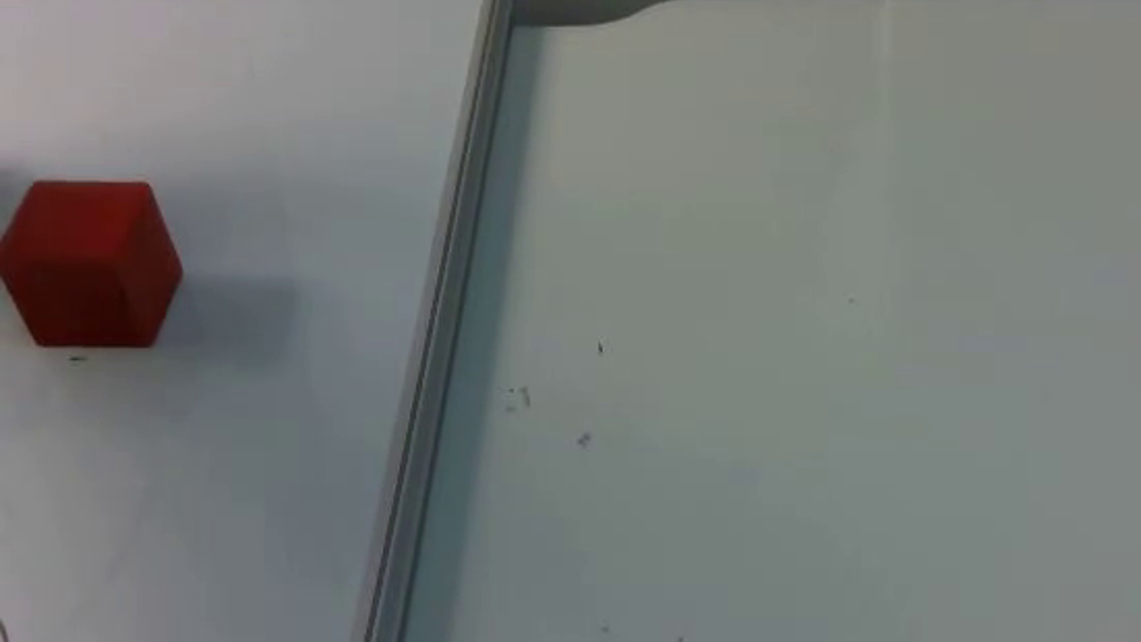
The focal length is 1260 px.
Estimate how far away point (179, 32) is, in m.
0.703
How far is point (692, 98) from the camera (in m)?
0.665
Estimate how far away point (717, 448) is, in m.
0.508
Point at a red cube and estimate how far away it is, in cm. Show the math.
Location: (90, 264)
Opposite edges: (91, 183), (91, 344)
Size in the image = 344 - 183 = 161 px
True size: about 6.6 cm
Distance from the camera = focal length * true size / size in the image = 1260 * 6.6 / 161 = 51.7 cm
